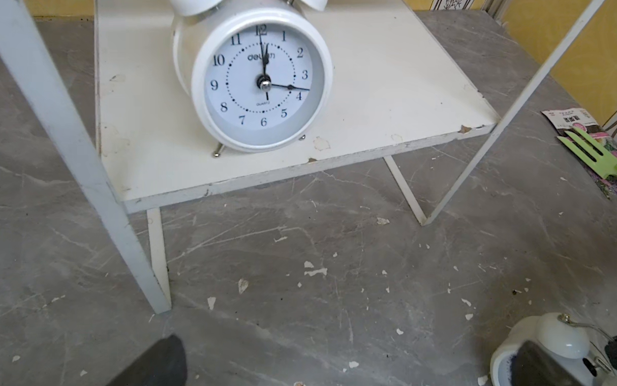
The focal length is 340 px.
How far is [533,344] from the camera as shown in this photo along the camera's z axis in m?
0.088

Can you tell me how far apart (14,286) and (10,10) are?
28.9cm

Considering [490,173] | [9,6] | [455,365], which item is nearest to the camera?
[9,6]

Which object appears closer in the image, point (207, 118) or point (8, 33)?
point (8, 33)

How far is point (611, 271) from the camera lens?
400 mm

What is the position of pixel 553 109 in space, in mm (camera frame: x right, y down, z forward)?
(443, -142, 568)

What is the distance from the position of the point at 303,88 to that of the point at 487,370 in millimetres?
305

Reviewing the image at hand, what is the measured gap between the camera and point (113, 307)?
314 millimetres

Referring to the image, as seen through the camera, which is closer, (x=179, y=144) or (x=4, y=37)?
(x=4, y=37)

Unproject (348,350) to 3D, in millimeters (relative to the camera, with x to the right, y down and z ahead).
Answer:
(38, 132, 318)

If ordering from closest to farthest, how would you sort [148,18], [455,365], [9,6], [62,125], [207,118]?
[9,6] → [62,125] → [207,118] → [148,18] → [455,365]

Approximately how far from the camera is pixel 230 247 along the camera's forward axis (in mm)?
355

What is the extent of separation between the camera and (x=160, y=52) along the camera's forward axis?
0.254m

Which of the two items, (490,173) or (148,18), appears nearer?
(148,18)

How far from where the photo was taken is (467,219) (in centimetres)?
41.2

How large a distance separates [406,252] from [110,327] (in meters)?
0.285

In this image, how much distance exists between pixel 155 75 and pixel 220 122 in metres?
0.093

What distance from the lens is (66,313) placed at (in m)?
0.308

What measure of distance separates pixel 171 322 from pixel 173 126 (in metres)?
0.174

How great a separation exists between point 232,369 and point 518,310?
0.295 metres

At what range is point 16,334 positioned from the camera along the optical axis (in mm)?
296

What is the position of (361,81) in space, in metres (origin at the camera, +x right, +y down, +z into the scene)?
(0.044, -0.085, 0.269)

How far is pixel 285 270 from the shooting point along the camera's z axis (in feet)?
1.146
